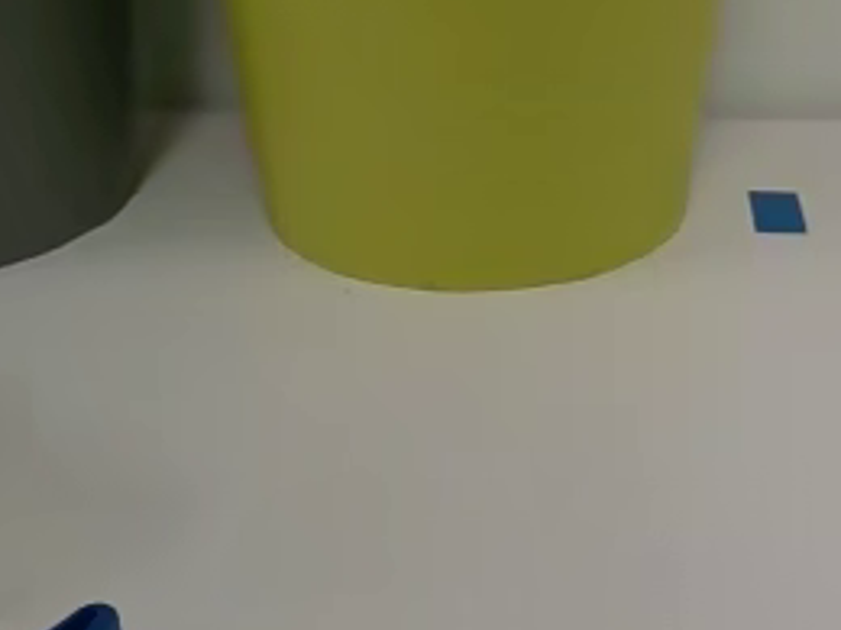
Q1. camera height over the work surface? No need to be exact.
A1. About 194 mm

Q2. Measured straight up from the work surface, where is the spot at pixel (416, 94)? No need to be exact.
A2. About 68 mm

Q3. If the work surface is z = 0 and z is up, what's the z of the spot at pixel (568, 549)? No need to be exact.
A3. About 0 mm

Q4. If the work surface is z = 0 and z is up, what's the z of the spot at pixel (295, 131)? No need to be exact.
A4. About 49 mm

